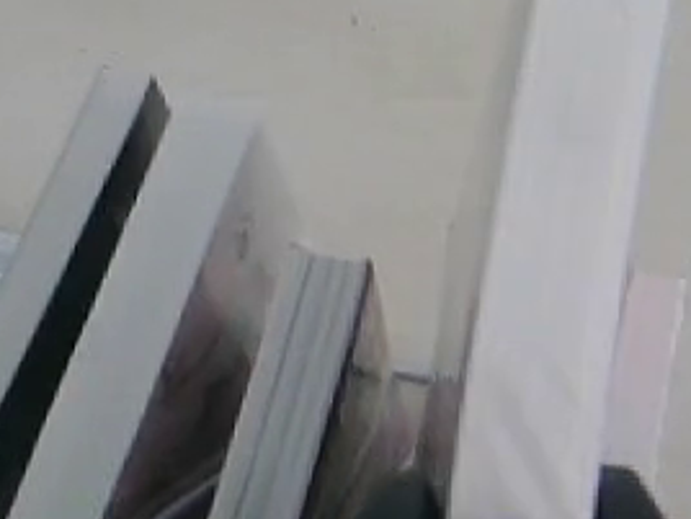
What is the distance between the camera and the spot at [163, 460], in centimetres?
approx. 27 centimetres
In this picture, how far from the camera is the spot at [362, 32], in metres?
approx. 0.52 metres
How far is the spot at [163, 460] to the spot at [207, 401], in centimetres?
approx. 2 centimetres
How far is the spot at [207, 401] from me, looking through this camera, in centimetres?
approx. 29 centimetres
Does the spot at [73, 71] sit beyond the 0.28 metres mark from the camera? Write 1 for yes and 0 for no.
1
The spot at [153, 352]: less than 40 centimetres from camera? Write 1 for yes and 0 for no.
1
